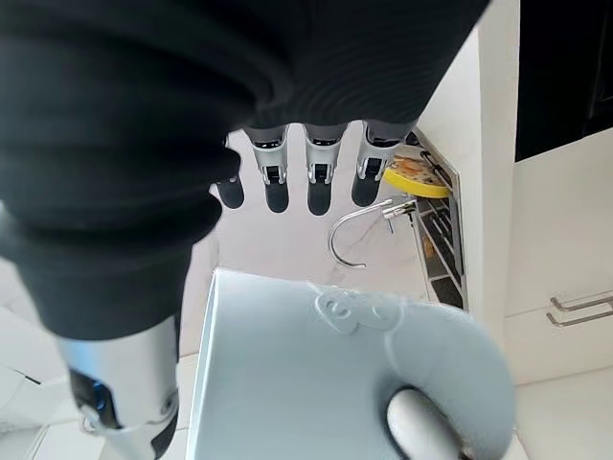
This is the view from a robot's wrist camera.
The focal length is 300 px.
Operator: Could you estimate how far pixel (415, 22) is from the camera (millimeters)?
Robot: approximately 61 millimeters
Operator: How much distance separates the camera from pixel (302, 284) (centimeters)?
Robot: approximately 13 centimeters
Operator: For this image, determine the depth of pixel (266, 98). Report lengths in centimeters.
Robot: approximately 7 centimeters
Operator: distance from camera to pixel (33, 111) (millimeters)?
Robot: approximately 38 millimeters
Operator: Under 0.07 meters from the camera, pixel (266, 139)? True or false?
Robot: false
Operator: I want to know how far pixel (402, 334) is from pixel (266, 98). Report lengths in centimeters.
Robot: approximately 10 centimeters
